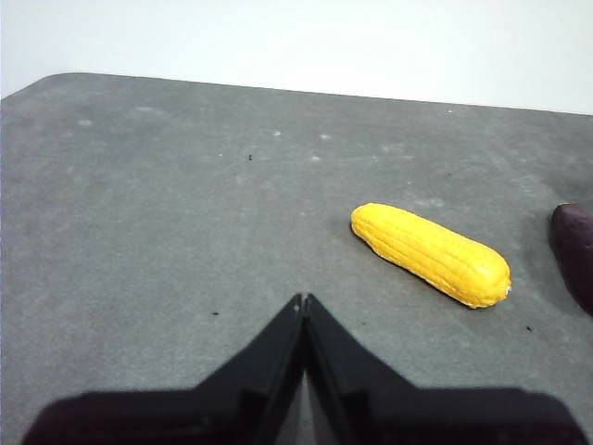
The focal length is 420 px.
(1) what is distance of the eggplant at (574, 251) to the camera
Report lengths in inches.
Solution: Around 13.6in.
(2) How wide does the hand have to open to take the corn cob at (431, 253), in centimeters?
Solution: 4.3cm, roughly.
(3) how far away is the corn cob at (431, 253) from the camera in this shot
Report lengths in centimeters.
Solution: 30.9cm.
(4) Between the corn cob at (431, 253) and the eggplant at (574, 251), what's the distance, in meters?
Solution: About 0.132m, straight-line.
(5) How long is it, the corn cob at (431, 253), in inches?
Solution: I'd guess 5.3in.
